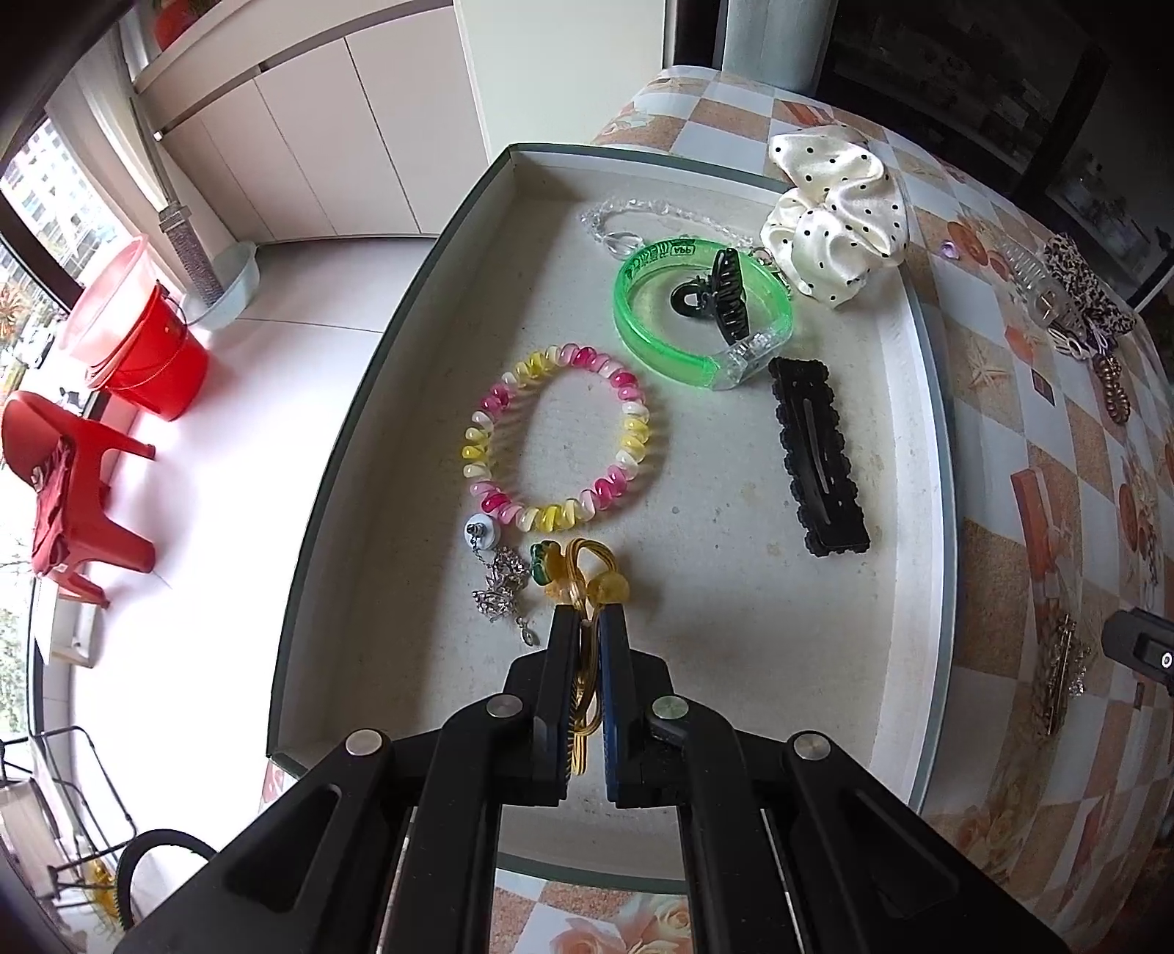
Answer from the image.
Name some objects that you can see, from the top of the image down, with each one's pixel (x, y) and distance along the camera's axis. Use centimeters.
white polka dot scrunchie: [843, 219], 13.3 cm
black claw clip: [719, 297], 16.0 cm
green plastic bracelet: [725, 369], 16.0 cm
colorful beaded bracelet: [502, 394], 16.0 cm
black claw clip: [829, 509], 14.8 cm
white rectangular tray: [384, 629], 14.5 cm

